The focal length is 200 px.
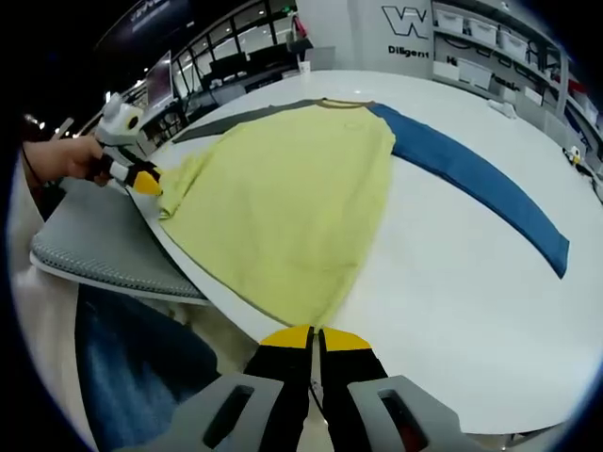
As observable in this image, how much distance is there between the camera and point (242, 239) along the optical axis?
0.179m

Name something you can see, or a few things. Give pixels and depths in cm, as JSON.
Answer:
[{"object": "yellow raglan shirt", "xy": [283, 198], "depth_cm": 20.2}, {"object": "white table", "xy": [453, 273], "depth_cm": 12.8}]

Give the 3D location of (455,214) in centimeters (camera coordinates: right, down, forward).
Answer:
(14.2, -2.2, 16.1)

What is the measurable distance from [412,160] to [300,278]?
7.75 inches

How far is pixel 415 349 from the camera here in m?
0.103

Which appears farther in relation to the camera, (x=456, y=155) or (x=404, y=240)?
(x=456, y=155)

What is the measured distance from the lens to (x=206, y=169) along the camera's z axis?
0.927 ft

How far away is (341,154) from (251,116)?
1.101ft

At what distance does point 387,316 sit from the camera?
0.396ft

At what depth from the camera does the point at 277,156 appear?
25.6 cm

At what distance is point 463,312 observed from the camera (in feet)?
0.356

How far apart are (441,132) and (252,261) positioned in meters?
0.364

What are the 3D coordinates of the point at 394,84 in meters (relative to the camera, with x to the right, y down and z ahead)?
(0.303, -0.563, 0.535)

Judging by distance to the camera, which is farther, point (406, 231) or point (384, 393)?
point (406, 231)

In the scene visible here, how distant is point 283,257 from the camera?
15.9 centimetres

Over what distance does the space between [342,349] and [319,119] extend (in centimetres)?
36.6

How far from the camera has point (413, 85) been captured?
0.538 meters

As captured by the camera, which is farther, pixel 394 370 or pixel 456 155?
pixel 456 155
